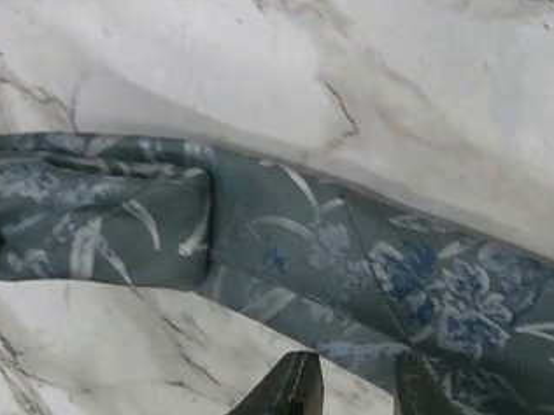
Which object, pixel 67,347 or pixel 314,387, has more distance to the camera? pixel 67,347
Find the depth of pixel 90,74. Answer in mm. 233
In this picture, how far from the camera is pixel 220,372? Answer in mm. 218
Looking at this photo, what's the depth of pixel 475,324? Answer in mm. 151
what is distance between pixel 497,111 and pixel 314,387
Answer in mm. 73
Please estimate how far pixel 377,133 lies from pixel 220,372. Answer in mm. 95
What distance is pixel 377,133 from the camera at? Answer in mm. 169
